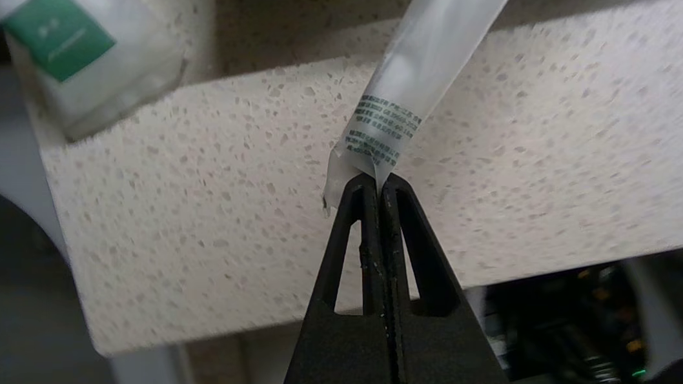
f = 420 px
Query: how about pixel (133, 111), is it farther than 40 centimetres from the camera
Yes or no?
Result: No
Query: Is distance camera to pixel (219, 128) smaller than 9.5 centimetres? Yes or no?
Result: No
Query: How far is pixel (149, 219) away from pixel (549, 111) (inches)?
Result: About 7.8 inches
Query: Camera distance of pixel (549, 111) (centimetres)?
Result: About 19.7 centimetres
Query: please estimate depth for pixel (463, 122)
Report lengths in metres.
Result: About 0.198 metres
